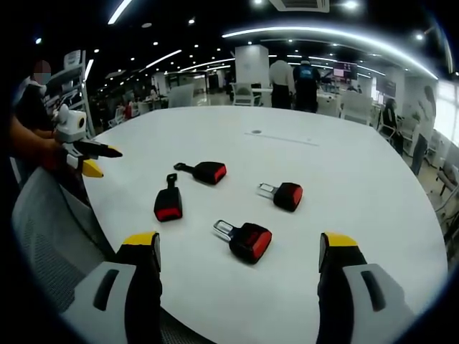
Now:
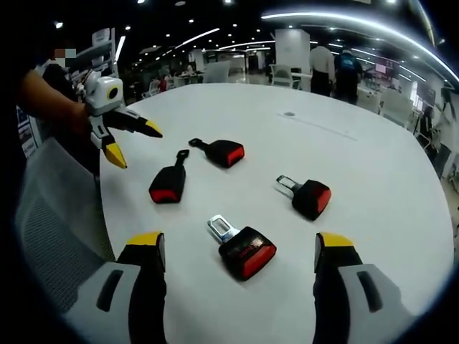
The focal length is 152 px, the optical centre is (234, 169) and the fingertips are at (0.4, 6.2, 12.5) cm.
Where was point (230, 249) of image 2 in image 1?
[238, 241]
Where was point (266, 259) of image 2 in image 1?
[266, 243]
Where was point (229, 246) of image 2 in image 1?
[236, 239]
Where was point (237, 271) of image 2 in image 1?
[247, 257]
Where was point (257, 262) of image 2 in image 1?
[260, 246]
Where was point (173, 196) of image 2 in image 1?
[177, 212]
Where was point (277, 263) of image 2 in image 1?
[274, 246]
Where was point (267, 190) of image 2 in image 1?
[251, 196]
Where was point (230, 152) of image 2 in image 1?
[215, 171]
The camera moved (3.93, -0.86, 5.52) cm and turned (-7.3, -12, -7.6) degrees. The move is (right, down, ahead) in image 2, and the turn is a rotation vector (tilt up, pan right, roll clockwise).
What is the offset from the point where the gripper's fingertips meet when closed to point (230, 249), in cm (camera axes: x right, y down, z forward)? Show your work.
Match in image 1: (238, 241)
Lens distortion: small
Without the rotation = (238, 241) rotated by (7.3, 12, 7.6) degrees = (261, 222)
Parallax in x = 261 - 230 = 31 px
Pixels from centre = 261 - 234 = 27 px
Depth = (focal length * move right - pixels from centre * move ahead) / parallax = (152 * 3.93 - 27 * 5.52) / 31 = (597.36 - 149.04) / 31 = 448.32 / 31 = 14.5 cm
Right of the camera: about -0.3 cm
Down from the camera: about 8.5 cm
From the fingertips = (right, down, depth) - fingertips = (-0.3, 8.5, 14.5) - (0.4, 6.2, 12.5) = (-0.7, 2.3, 2.0) cm
Would the fingertips close on that exact spot? no
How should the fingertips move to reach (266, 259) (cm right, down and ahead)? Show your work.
Match in image 1: (266, 243)
Lens distortion: too large to triangulate
Depth: about 13.7 cm
Right of the camera: about 3.4 cm
Down from the camera: about 9.4 cm
From the fingertips = (right, down, depth) - fingertips = (3.4, 9.4, 13.7) - (0.4, 6.2, 12.5) = (3.0, 3.2, 1.2) cm
Would the fingertips close on that exact spot? no
